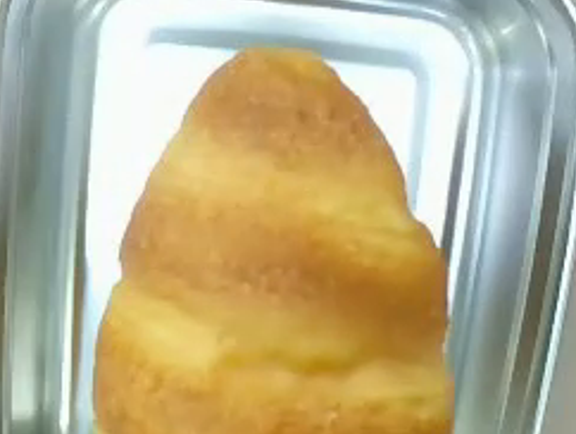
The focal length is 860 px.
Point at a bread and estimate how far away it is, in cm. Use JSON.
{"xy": [270, 380], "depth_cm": 10.4}
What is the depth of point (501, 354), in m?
0.20
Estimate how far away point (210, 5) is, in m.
0.22
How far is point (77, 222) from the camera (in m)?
0.23
